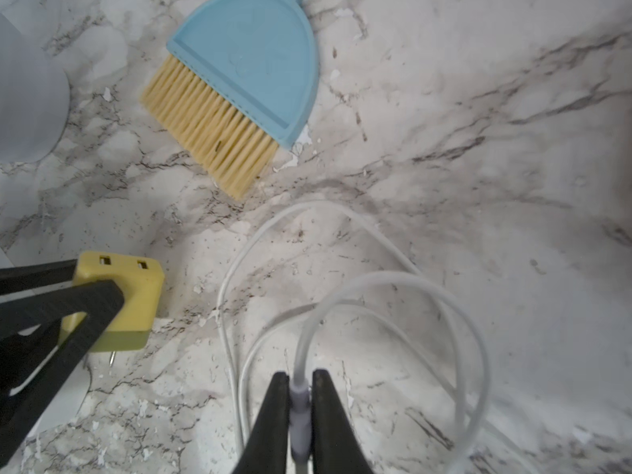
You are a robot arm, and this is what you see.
> Give an estimate of the distance between the spot at (104,43) and the spot at (104,12). (in meters)
~0.028m
> Estimate how far from the lens the spot at (393,310) is. (in meters)
~0.131m
> depth check: the spot at (19,459) beyond the spot at (556,158)? Write 1 for yes and 0 for no.
1
> How far is the spot at (100,95) from where the picture was taken (meters)?
~0.209m
> Can you tell if the spot at (609,177) is closer to the camera than the spot at (104,43)? Write 1 for yes and 0 for no.
1
> What is the distance between the camera and the spot at (104,12) (meters)?
~0.218m
> Kindly provide the distance between the spot at (609,177) and the spot at (19,459). (in meters)
~0.407m
